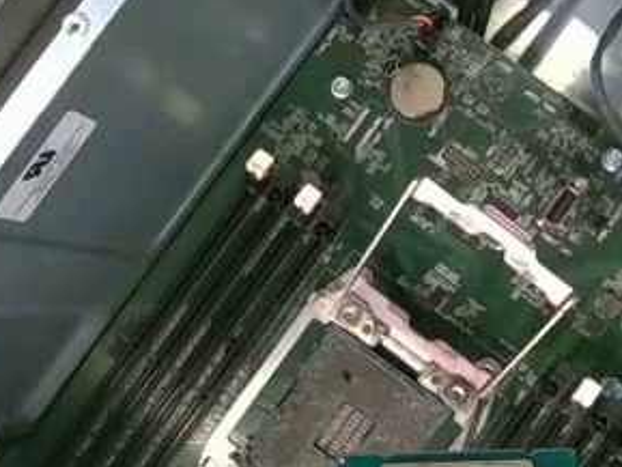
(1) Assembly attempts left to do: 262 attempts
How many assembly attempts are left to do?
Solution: 262 attempts
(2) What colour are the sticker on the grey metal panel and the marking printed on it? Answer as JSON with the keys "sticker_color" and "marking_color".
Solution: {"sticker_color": "white", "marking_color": "black"}
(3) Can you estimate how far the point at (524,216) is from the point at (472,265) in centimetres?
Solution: My estimate is 2.6 cm.
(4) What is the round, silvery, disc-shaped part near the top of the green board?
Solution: A coin cell battery
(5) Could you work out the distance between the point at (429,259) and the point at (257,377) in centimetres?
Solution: Around 7.4 cm, point to point.
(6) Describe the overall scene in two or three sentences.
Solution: The photo looks down into an open computer or server case with a green circuit board inside. A processor socket with a raised metal frame sits near the lower middle, with long dark memory slots to its left. A grey metal panel fills the left side, and part of a teal-green object shows at the bottom edge.
